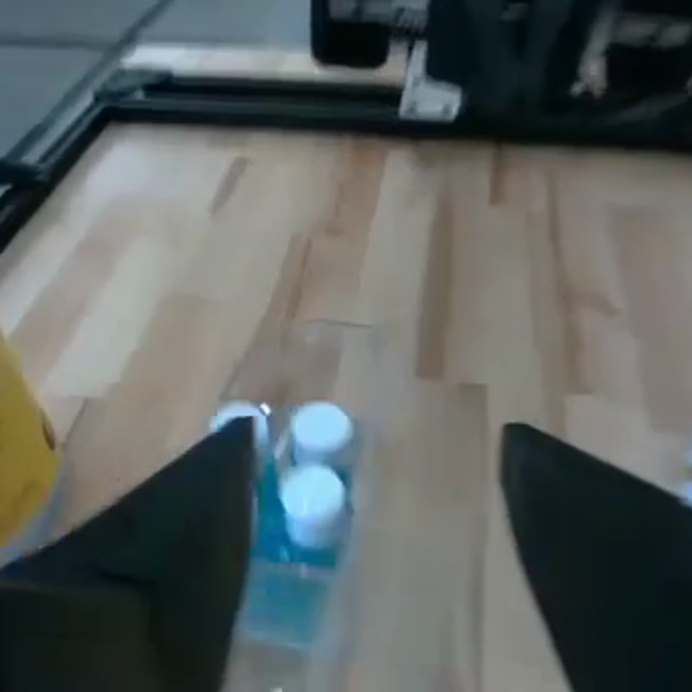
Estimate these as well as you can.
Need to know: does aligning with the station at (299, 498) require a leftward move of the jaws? yes
